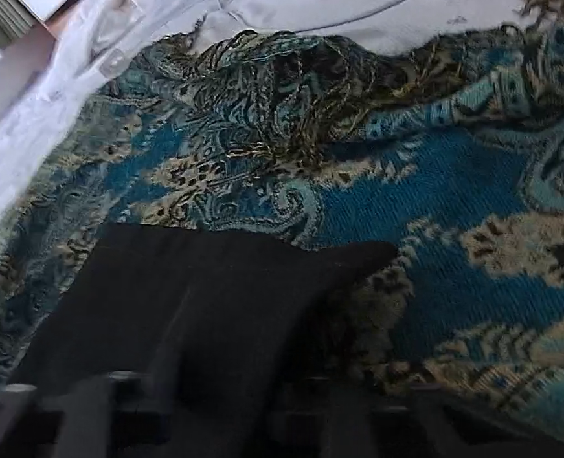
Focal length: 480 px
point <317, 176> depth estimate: 194 millimetres
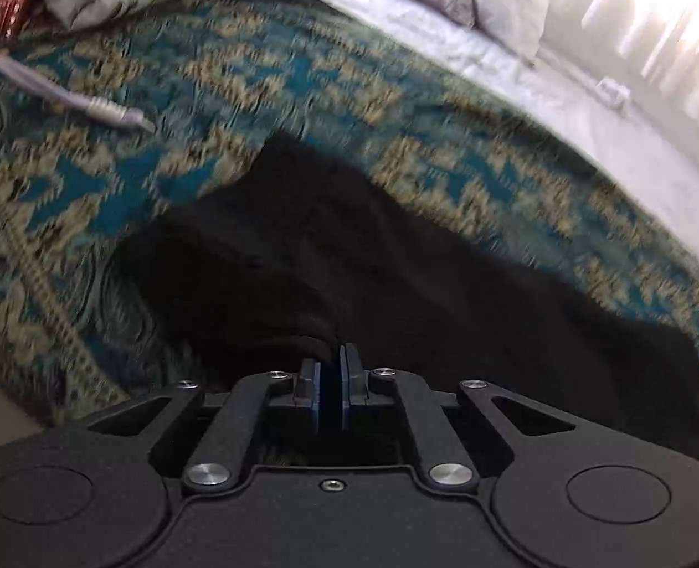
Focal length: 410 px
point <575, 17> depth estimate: 1194 millimetres
